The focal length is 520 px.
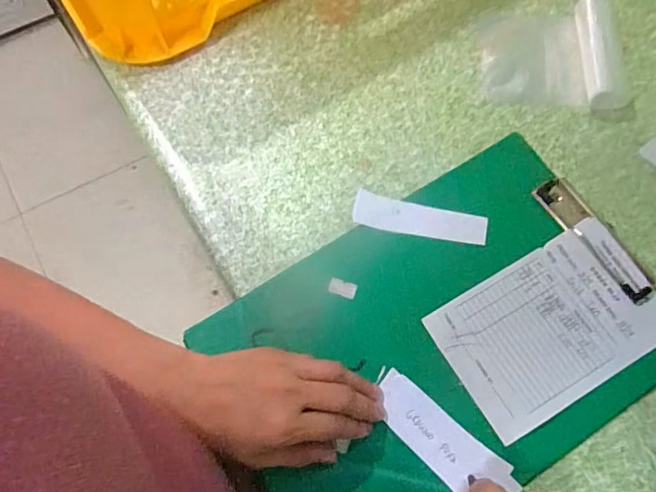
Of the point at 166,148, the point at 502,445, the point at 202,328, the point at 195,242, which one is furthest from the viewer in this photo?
the point at 195,242

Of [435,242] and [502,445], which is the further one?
[435,242]

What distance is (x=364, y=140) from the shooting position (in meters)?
0.46

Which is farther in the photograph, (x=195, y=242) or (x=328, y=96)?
(x=195, y=242)

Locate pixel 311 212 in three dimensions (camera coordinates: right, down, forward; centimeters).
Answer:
(-1.3, -2.7, 43.3)

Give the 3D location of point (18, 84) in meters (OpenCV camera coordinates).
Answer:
(-0.862, -0.446, 1.506)

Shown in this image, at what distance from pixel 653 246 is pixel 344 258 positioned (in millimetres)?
250

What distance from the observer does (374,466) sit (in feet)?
1.15

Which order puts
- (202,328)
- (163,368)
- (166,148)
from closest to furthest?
(163,368), (202,328), (166,148)

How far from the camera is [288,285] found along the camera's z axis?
1.322ft

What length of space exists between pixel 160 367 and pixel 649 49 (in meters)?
0.51

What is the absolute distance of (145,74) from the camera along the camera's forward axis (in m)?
0.49

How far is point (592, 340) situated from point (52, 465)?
35.8 cm

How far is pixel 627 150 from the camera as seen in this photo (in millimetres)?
446

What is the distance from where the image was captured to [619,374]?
0.37m

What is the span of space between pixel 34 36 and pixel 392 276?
1.56 m

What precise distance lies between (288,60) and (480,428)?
1.185 ft

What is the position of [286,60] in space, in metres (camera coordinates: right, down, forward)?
(-0.038, -0.170, 0.494)

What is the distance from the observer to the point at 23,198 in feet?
4.53

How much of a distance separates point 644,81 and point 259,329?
1.346 ft

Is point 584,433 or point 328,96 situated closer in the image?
point 584,433

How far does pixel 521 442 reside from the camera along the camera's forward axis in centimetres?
35.2

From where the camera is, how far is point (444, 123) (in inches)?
18.25
